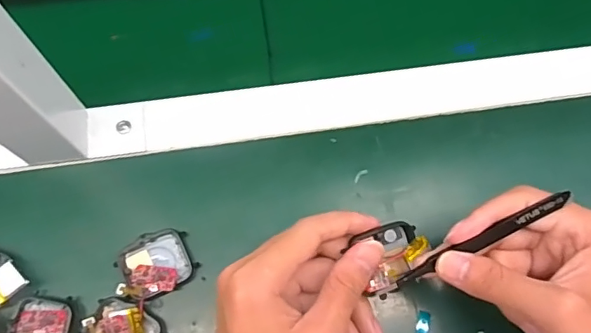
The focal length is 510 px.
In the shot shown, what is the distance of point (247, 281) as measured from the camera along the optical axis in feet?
0.854

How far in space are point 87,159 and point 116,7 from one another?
0.451 feet

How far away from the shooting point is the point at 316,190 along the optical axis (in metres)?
0.360

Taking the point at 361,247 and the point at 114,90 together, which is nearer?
the point at 361,247

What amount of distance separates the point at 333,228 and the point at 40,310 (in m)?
0.192

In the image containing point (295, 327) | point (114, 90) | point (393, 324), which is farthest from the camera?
point (114, 90)

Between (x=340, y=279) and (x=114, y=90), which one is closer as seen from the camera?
(x=340, y=279)

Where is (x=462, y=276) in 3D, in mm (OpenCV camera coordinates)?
(92, 60, 277)

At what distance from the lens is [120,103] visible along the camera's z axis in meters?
0.373

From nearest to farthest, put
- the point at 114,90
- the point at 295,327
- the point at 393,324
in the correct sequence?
the point at 295,327 < the point at 393,324 < the point at 114,90

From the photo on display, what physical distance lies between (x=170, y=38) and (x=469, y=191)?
26.0cm

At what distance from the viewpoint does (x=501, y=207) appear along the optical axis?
0.283 meters

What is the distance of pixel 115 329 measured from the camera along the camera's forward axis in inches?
12.06

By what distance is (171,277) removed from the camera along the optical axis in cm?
32.3

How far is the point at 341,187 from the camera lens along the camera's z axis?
0.363 meters

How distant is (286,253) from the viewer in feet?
0.891

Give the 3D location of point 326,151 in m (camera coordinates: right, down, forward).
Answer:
(0.023, -0.011, 0.366)

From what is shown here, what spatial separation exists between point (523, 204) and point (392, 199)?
0.106 m

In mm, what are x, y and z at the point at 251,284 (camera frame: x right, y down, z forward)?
(-23, 60, 260)

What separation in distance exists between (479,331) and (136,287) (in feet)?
0.740

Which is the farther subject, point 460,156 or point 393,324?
point 460,156

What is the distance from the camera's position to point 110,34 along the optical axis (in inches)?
15.73

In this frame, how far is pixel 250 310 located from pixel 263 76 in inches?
7.60
